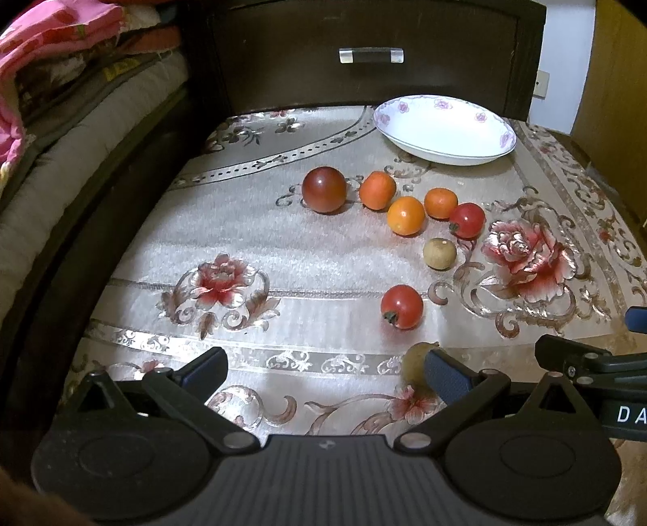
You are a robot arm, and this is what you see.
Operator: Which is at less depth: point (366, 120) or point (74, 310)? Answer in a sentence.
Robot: Between point (366, 120) and point (74, 310), the one more in the foreground is point (74, 310).
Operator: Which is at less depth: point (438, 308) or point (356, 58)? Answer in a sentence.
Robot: Between point (438, 308) and point (356, 58), the one more in the foreground is point (438, 308).
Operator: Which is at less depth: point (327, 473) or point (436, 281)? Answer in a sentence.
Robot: Between point (327, 473) and point (436, 281), the one more in the foreground is point (327, 473).
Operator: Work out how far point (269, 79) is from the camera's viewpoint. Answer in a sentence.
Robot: Point (269, 79) has a depth from the camera of 37.5cm.
